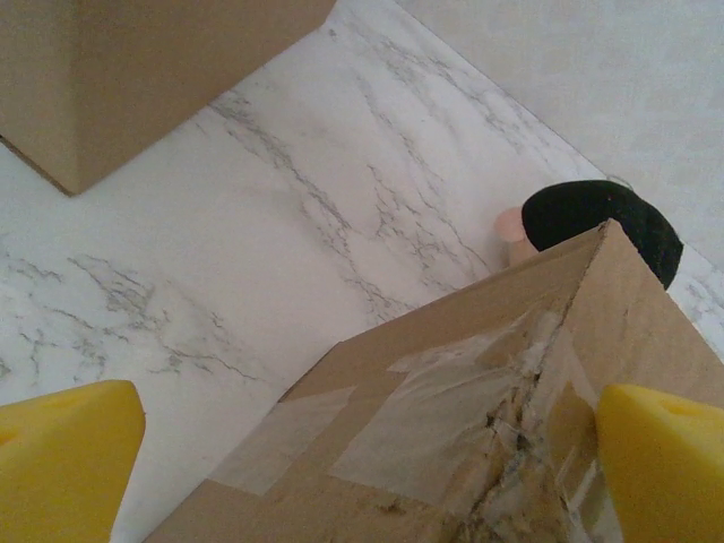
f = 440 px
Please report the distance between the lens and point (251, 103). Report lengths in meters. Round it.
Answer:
About 0.27 m.
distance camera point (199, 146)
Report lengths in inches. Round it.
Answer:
Its depth is about 10 in.
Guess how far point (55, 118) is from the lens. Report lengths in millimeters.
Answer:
The depth is 159 mm.
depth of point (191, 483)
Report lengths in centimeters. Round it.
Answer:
19 cm from the camera.
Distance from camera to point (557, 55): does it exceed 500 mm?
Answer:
no
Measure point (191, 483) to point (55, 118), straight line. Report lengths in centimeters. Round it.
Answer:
Close to 16 cm.
